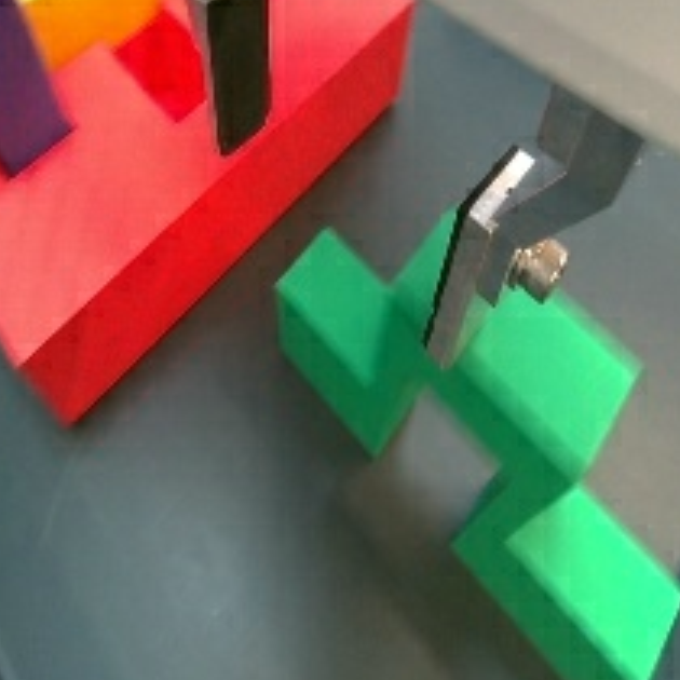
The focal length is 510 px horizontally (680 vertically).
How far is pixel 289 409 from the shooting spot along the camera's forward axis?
0.23 meters

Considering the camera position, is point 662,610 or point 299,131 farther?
point 299,131

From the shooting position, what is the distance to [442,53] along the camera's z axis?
328 mm

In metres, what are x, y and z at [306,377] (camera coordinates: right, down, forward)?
(-0.016, 0.013, 0.236)

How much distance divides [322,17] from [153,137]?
98 mm

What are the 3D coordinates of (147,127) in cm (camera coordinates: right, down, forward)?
(-8.7, -7.2, 22.0)

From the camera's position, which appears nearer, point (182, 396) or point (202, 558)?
point (202, 558)

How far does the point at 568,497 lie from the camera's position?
7.25 inches

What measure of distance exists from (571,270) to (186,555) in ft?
0.72

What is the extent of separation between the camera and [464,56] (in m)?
0.33

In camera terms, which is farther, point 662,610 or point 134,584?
point 134,584

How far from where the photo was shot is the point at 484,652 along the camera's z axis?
20.5cm

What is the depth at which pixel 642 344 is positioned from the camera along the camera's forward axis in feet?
0.86

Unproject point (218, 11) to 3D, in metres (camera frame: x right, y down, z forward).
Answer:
(-0.032, -0.066, 0.131)

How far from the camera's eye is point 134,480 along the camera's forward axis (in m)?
0.22

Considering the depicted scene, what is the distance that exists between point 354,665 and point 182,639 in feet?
0.22

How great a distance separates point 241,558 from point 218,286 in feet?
0.33

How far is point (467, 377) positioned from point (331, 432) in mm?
101

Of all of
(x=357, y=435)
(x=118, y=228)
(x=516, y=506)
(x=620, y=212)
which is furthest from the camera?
(x=620, y=212)

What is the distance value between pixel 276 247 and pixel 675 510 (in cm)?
20.4

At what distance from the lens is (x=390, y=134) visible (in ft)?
0.98

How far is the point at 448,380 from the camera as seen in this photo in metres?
0.15

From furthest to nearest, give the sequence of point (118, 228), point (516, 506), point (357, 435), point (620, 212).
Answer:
point (620, 212) > point (357, 435) > point (118, 228) > point (516, 506)
